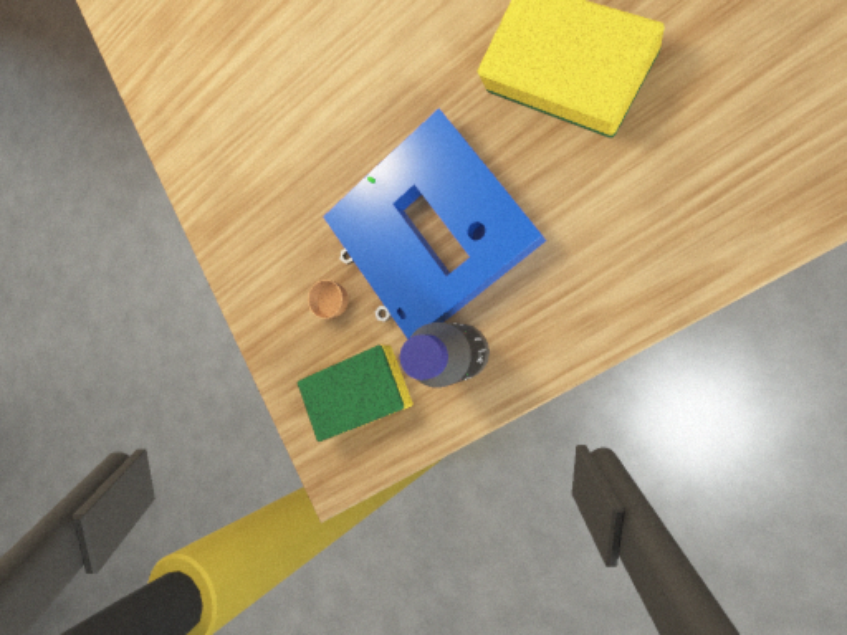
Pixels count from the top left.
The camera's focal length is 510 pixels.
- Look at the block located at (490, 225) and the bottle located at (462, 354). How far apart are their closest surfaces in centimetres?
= 0.6
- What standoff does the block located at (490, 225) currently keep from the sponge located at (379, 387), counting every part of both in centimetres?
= 2.4
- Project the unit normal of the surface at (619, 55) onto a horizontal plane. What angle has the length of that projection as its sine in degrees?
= 0
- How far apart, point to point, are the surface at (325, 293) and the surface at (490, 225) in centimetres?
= 17.0
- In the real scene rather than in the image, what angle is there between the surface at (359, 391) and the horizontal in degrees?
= 0
